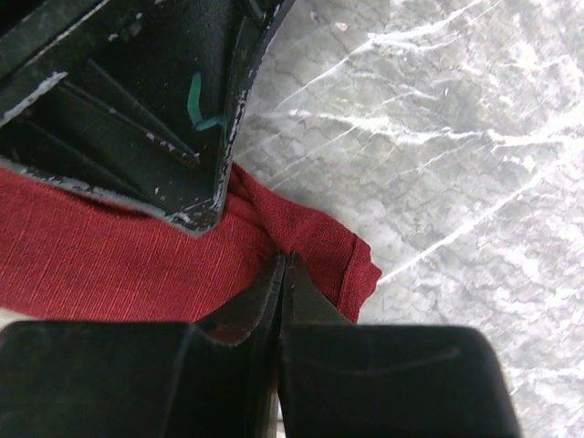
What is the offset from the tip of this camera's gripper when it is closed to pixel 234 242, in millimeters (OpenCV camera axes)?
(-23, -7, 8)

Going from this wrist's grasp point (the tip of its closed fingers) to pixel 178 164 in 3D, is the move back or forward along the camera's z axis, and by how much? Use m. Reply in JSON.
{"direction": "back", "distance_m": 0.043}

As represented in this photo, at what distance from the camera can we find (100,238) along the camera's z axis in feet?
0.466

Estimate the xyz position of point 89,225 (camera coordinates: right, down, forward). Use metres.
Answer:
(-0.082, 0.003, 0.140)

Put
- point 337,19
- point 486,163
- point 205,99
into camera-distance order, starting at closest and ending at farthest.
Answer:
point 205,99
point 337,19
point 486,163

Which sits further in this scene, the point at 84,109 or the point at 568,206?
the point at 568,206

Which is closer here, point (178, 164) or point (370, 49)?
point (178, 164)

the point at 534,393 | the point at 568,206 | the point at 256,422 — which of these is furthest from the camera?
the point at 534,393

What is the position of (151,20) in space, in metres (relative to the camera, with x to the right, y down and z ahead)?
(-0.031, -0.041, 0.074)

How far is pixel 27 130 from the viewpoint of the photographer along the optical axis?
0.251ft

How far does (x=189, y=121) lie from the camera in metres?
0.096

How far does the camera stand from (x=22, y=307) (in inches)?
5.54

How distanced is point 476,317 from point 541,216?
0.070m

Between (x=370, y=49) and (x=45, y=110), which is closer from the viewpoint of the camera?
(x=45, y=110)

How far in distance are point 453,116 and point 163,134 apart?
130mm

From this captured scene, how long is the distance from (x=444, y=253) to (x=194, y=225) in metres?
0.133

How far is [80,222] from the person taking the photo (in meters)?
0.138

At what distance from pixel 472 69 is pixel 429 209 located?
0.066m

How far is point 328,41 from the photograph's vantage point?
139mm

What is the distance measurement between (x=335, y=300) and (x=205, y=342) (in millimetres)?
136

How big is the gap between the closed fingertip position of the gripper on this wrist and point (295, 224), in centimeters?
1.7

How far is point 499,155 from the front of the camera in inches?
7.02

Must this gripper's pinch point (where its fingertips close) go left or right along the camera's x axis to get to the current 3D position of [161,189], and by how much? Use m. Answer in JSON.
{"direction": "left", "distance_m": 0.037}

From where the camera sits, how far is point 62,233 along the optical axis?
137 mm

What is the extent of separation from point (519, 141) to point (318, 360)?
7.46 inches

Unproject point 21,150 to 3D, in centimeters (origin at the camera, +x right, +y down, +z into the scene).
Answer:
(-5.9, -1.4, 7.6)

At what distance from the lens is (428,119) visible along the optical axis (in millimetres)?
162
